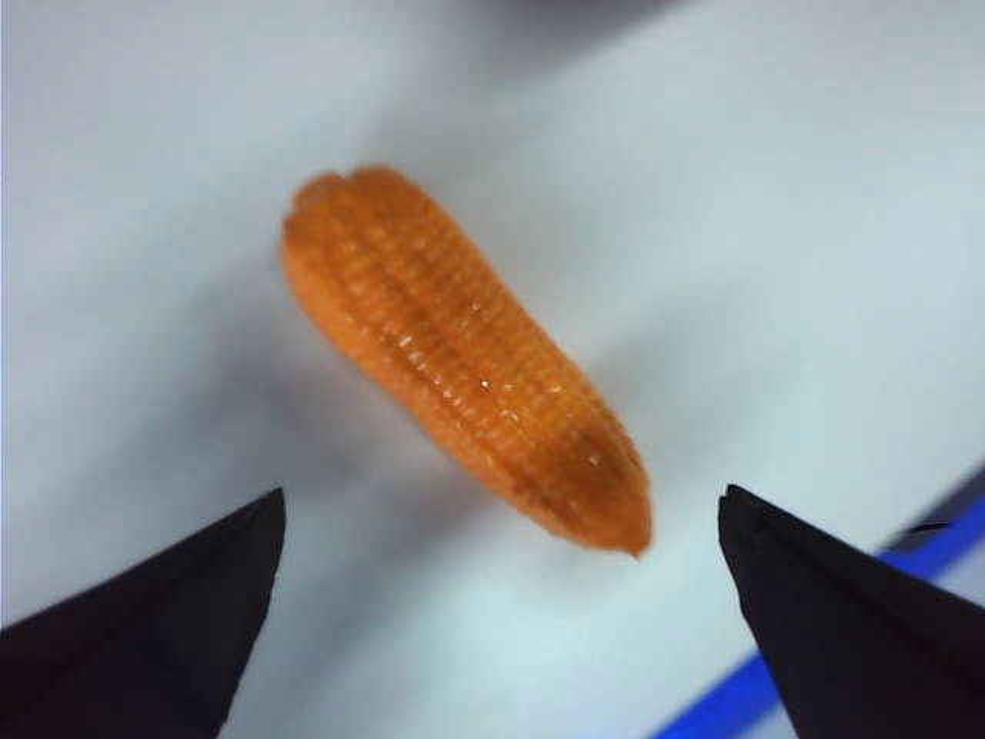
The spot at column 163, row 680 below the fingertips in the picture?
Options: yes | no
yes
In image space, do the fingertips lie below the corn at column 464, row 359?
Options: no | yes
yes
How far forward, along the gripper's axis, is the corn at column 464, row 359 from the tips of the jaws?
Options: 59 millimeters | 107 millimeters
59 millimeters
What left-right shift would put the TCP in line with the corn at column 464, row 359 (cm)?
1.1 centimeters to the left
